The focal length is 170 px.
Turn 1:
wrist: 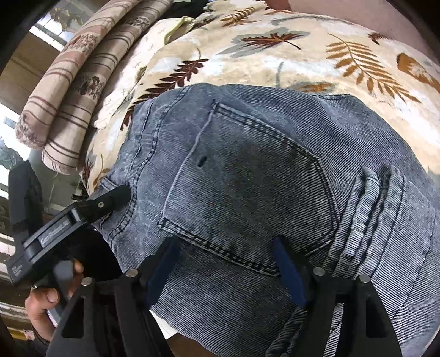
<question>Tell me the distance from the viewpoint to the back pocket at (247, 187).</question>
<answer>That's 0.114 meters.</answer>
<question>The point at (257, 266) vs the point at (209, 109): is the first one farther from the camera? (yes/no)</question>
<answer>no</answer>
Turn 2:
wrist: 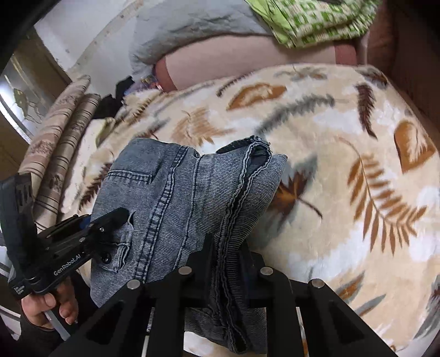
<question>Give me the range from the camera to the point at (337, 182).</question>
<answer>Roughly 0.172 meters from the viewpoint.</answer>
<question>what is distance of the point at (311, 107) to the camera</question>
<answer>About 0.257 meters from the camera.</answer>
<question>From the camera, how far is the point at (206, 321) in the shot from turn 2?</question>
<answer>The point at (206, 321) in the shot from turn 2 sits about 0.096 meters away.</answer>
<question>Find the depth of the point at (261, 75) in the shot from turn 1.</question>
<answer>The depth is 0.166 meters.</answer>
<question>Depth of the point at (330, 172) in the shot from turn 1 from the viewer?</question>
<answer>It's about 0.105 meters away.</answer>
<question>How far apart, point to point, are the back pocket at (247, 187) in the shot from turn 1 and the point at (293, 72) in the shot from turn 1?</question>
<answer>Somewhere around 0.159 meters.</answer>
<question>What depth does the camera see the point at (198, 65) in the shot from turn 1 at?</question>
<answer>Somewhere near 0.229 meters.</answer>
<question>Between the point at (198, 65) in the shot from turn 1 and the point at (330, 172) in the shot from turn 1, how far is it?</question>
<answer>The distance is about 0.269 meters.</answer>
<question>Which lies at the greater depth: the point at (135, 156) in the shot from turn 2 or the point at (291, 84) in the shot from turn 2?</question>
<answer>That would be the point at (291, 84) in the shot from turn 2.</answer>
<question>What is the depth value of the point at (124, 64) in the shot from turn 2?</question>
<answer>0.688 meters, roughly.</answer>
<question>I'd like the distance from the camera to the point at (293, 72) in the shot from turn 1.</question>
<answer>Approximately 0.151 meters.</answer>
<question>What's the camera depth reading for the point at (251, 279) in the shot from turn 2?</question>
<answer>It's about 0.073 meters away.</answer>
